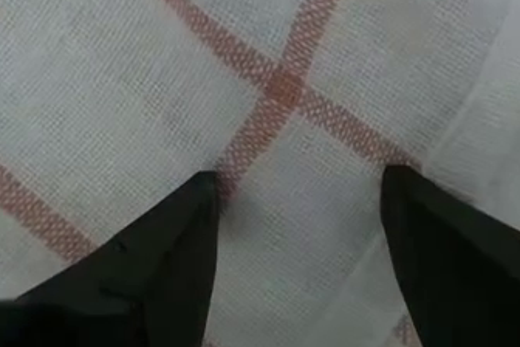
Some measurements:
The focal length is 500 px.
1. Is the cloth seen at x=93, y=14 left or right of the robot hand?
left
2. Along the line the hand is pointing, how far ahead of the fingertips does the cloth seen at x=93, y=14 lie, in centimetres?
1.2
